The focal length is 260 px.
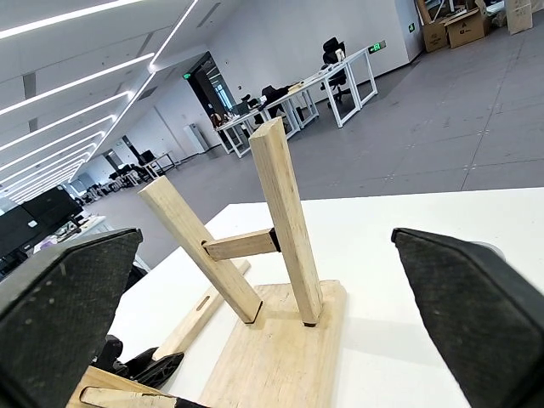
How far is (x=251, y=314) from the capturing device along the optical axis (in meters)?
0.337

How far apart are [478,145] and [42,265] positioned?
85.09 inches

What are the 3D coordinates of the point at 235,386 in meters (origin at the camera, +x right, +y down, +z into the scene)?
(-0.035, 0.172, 0.269)

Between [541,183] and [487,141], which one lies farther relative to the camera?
[487,141]

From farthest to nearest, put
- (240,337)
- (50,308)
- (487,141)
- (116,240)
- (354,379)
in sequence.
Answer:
(487,141) > (240,337) > (354,379) > (116,240) > (50,308)

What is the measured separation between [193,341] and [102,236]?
0.375 m

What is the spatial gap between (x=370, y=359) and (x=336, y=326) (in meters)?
0.044

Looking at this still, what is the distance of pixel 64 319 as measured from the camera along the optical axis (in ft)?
0.210

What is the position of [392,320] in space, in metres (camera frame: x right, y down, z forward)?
(0.123, 0.098, 0.257)

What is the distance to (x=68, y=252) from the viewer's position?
2.58 inches

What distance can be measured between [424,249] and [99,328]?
0.100 metres

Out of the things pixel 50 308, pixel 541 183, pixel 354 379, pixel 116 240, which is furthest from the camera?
pixel 541 183

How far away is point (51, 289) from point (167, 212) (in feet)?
0.738

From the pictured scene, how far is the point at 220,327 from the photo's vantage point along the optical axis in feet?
1.289

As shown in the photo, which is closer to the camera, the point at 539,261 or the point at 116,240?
the point at 116,240

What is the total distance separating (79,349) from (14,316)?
19 mm

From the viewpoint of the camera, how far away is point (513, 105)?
70.30 inches

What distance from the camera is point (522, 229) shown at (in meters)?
0.266

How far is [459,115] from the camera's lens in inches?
82.14

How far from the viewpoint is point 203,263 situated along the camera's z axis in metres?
0.300

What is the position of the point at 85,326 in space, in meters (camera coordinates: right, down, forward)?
(-0.049, 0.029, 0.070)

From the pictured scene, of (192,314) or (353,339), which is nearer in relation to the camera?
(353,339)

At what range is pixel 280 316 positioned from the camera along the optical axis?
1.056 ft
